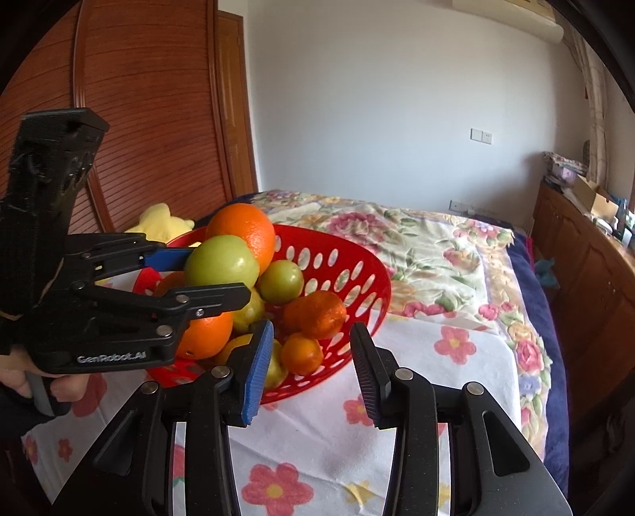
i need the depth for the floral cover seen at (432,254)
Answer:
~85.9cm
Distance from the yellow plush toy seen at (160,222) to the red perforated basket seen at (357,262)?
Answer:
~65.0cm
Along the camera's depth axis, how much farther is the large orange seen at (243,228) than the green apple seen at (220,260)?
Answer:
~7.4cm
Tell me by how much the yellow plush toy seen at (160,222) is farther from the camera than the white flowered cloth seen at (437,378).
Answer:
~43.1cm
Estimate how far from the lens the red perforated basket seen at (357,262) is.
Answer:
~24.4cm
Who is nearer to the camera, the surface at (180,395) or the wooden slatted door seen at (158,119)?
Answer:
the surface at (180,395)
